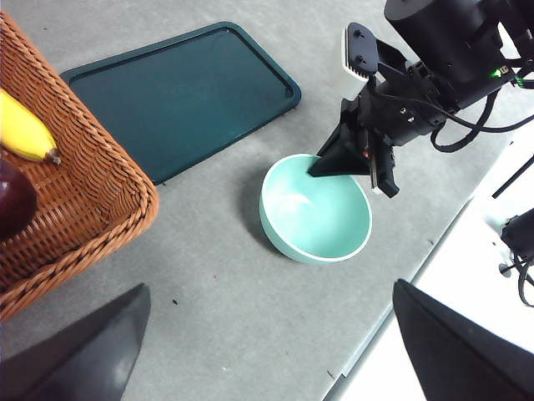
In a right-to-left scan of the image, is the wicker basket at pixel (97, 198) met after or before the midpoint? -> after
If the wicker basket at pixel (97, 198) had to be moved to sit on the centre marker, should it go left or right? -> right
